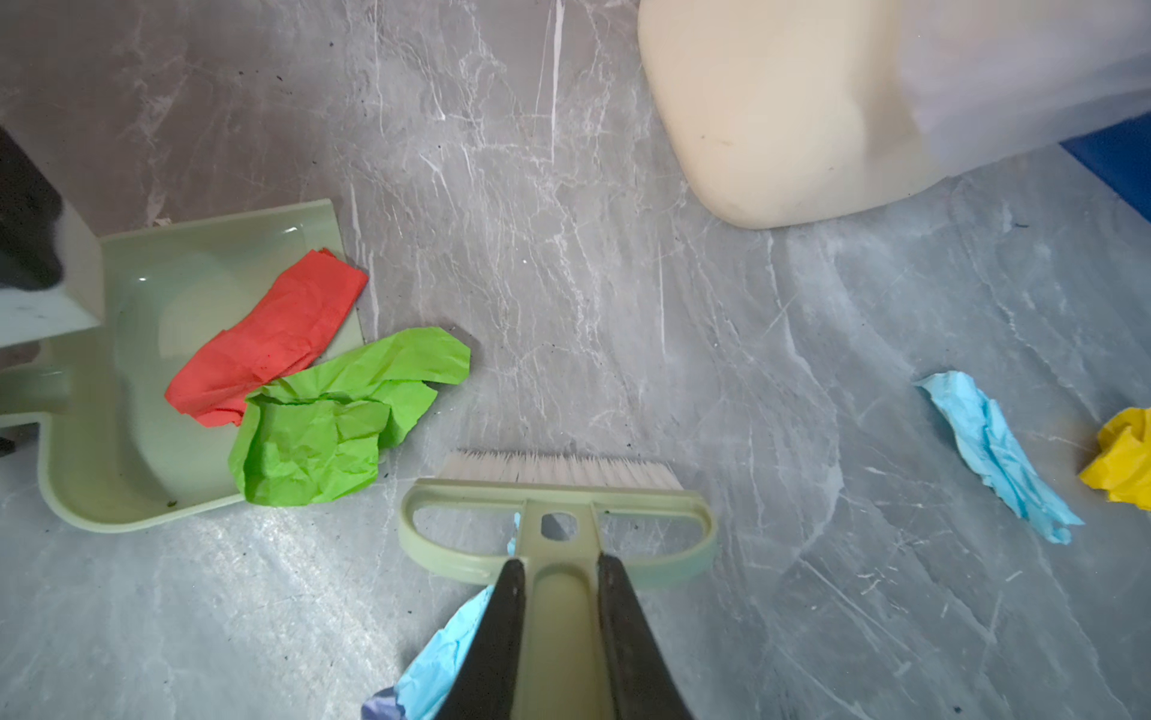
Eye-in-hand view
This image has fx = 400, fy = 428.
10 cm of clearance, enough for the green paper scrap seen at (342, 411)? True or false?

True.

